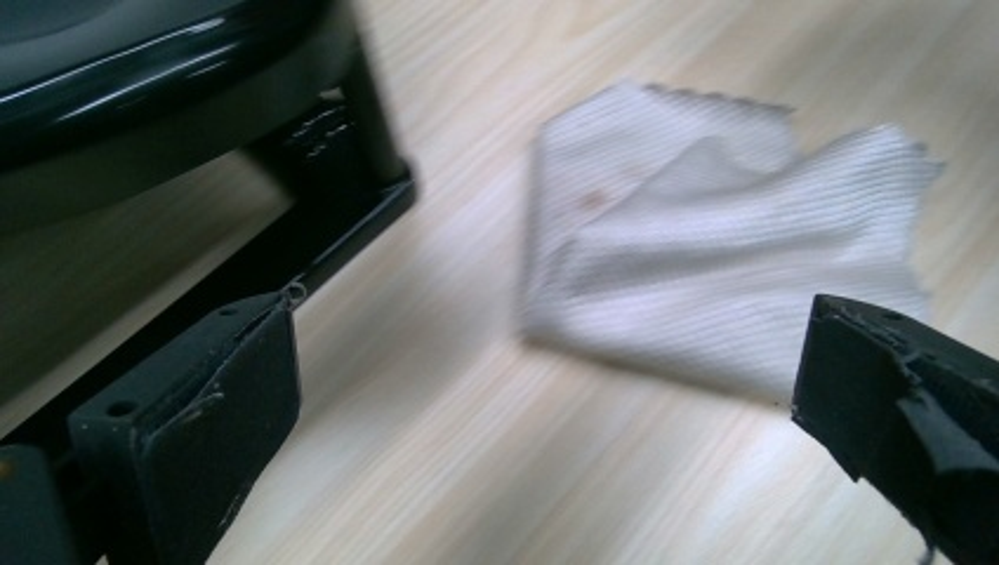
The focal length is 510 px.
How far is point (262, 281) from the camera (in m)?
0.190
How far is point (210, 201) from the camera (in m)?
0.215
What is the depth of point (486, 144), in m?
0.226
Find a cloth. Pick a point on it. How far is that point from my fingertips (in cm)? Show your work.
Where the fingertips would meet: at (542, 316), depth ≈ 11.4 cm
Cloth: at (717, 257), depth ≈ 20.1 cm
Forward = object depth − fingertip depth = 20.1 − 11.4 = 8.7 cm
Right of the fingertips ≈ 7.6 cm
Down from the fingertips ≈ -1.7 cm
Straight-line distance = √(forward² + right² + down²) = √(8.7² + 7.6² + (-1.7)²) = 11.7 cm
